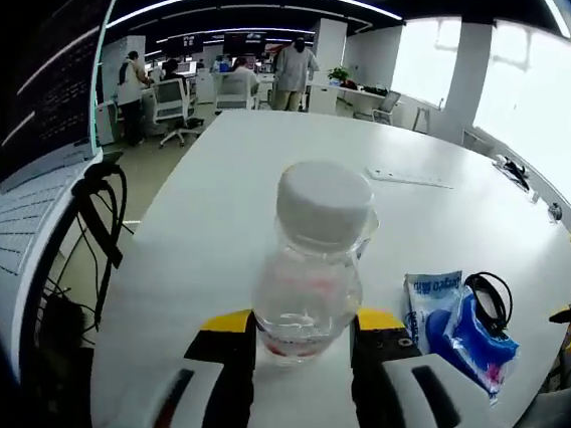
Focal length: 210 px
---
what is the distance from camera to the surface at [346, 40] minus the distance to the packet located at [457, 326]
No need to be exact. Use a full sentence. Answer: Depth-wise, the surface at [346, 40] exceeds the packet located at [457, 326] by 400 cm.
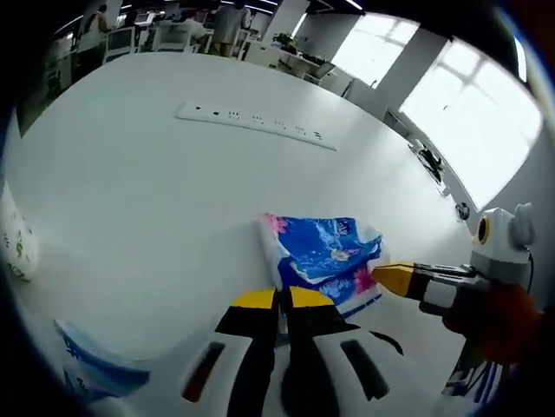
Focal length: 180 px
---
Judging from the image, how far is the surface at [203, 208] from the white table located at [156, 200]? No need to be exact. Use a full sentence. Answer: The direct distance between the surface at [203, 208] and the white table located at [156, 200] works out to 5 cm.
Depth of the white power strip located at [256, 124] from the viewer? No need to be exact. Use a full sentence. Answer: The z-distance from the camera to the white power strip located at [256, 124] is 27 cm.
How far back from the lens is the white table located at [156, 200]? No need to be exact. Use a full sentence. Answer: By my estimate, the white table located at [156, 200] is 14 cm from the camera.
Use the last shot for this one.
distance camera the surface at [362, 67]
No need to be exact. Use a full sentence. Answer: Relative to the camera, the surface at [362, 67] sits at a depth of 250 cm.
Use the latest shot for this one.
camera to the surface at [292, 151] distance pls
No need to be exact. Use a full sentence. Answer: The surface at [292, 151] has a depth from the camera of 27 cm.
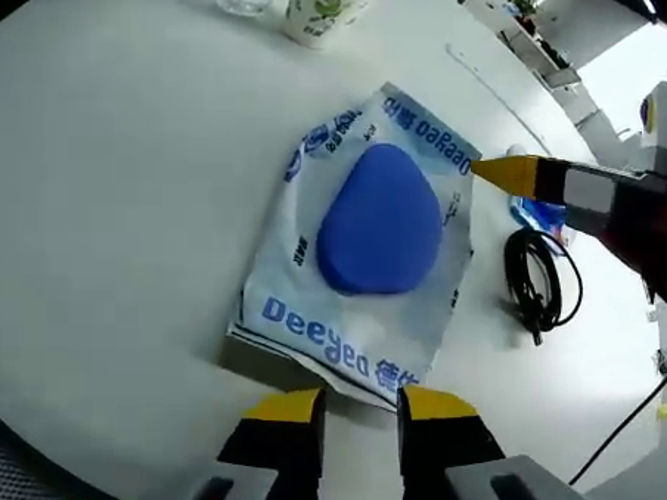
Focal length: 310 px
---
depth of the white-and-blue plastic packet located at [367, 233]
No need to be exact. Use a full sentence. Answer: The camera is separated from the white-and-blue plastic packet located at [367, 233] by 17 cm.
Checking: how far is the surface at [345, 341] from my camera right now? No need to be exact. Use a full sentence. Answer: The image puts the surface at [345, 341] at a depth of 14 cm.
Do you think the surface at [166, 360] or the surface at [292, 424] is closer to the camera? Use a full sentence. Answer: Of the two, the surface at [166, 360] and the surface at [292, 424], the one nearest the camera is the surface at [292, 424].
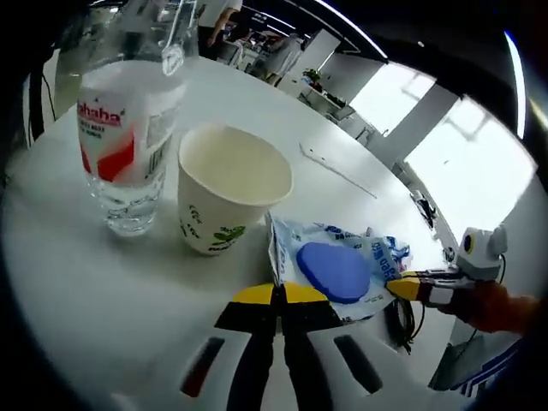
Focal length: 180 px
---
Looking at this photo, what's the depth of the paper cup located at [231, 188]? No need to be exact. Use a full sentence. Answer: The paper cup located at [231, 188] lies at roughly 13 cm from the camera.
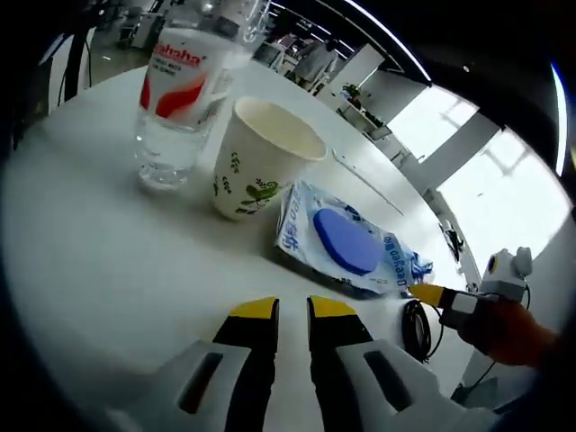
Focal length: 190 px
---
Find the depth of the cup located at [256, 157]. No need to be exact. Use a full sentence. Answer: The camera sees the cup located at [256, 157] at a depth of 10 cm.
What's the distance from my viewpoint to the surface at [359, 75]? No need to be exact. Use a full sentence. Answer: The distance between the lens and the surface at [359, 75] is 429 cm.
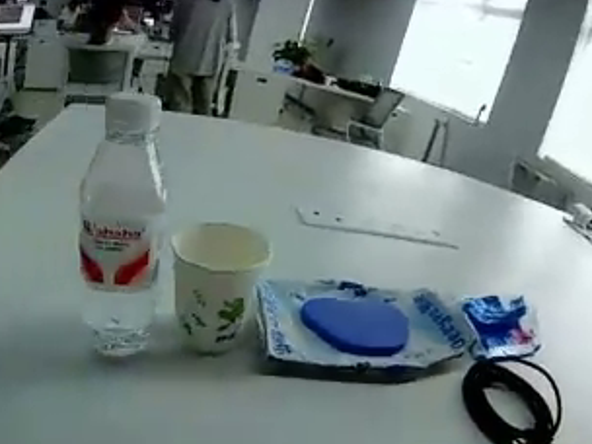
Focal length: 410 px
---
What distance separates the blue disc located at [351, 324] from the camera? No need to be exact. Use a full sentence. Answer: In this image, the depth of the blue disc located at [351, 324] is roughly 35 cm.
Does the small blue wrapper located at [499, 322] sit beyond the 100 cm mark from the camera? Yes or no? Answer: No.
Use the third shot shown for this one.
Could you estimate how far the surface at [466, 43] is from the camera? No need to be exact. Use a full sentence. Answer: The distance between the lens and the surface at [466, 43] is 47 cm.
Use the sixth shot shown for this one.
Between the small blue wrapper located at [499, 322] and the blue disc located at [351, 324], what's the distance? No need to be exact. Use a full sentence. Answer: The Euclidean distance from the small blue wrapper located at [499, 322] to the blue disc located at [351, 324] measures 20 cm.
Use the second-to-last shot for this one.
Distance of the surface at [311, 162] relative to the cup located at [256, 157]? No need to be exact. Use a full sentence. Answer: A string stretched from the cup located at [256, 157] to the surface at [311, 162] would measure 3 cm.
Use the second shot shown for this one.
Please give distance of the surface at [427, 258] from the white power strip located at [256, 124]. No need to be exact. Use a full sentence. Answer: A string stretched from the surface at [427, 258] to the white power strip located at [256, 124] would measure 41 cm.
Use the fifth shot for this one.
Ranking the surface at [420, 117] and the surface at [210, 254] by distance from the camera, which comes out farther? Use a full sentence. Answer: Between the surface at [420, 117] and the surface at [210, 254], the object deeper in the scene is the surface at [420, 117].
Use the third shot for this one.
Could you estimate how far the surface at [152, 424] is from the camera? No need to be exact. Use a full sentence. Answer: Relative to the camera, the surface at [152, 424] sits at a depth of 10 cm.
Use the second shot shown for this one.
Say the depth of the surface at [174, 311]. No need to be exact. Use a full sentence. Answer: The distance between the lens and the surface at [174, 311] is 10 cm.
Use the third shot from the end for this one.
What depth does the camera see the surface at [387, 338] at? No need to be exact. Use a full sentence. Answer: The distance between the lens and the surface at [387, 338] is 17 cm.
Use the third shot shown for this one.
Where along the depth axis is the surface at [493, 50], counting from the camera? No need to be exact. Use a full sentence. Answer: By my estimate, the surface at [493, 50] is 58 cm from the camera.
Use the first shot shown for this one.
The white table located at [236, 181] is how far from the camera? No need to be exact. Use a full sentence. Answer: The white table located at [236, 181] lies at roughly 39 cm from the camera.
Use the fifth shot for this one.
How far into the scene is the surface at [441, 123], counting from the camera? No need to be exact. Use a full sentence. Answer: The surface at [441, 123] appears at a camera distance of 248 cm.
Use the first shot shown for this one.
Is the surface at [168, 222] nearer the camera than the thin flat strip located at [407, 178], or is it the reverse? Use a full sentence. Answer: Of the thin flat strip located at [407, 178] and the surface at [168, 222], the one nearer the lens is the surface at [168, 222].
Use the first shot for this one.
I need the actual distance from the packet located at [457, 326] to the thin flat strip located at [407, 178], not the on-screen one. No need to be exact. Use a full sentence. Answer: The distance of the packet located at [457, 326] from the thin flat strip located at [407, 178] is about 41 cm.
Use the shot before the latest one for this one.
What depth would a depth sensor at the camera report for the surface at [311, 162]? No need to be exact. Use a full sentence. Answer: The camera is separated from the surface at [311, 162] by 11 cm.
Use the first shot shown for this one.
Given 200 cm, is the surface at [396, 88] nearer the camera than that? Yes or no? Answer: No.
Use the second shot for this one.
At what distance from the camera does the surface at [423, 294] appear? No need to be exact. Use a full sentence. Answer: By my estimate, the surface at [423, 294] is 11 cm from the camera.
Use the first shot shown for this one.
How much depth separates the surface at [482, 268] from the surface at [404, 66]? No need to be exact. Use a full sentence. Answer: Seen from the camera, the surface at [404, 66] lies further off than the surface at [482, 268] by about 276 cm.
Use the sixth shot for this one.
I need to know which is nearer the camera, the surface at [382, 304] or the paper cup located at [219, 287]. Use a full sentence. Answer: Looking at the surface at [382, 304] and the paper cup located at [219, 287], what sits nearer the lens is the paper cup located at [219, 287].
